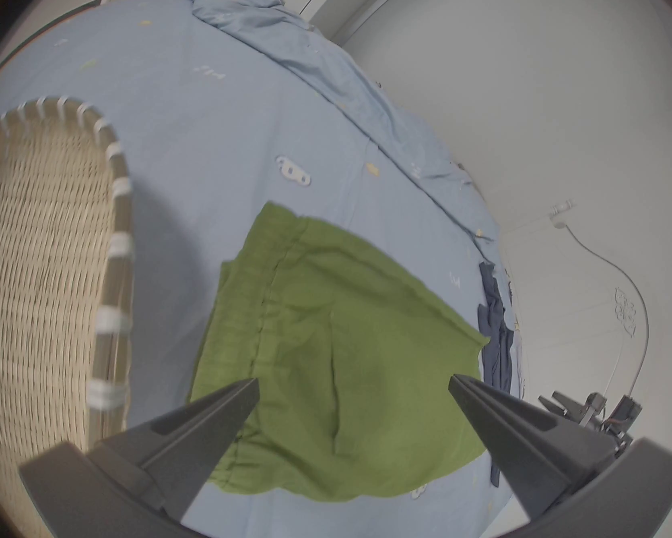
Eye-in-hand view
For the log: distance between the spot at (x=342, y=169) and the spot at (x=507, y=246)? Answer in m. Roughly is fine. ~1.25m
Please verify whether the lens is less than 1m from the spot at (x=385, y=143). yes
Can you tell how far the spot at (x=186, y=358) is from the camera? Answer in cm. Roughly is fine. ~12cm
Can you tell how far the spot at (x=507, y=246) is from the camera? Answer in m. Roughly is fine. ~1.02m
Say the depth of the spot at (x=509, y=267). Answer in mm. ~957mm
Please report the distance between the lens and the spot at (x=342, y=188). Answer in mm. ~295mm
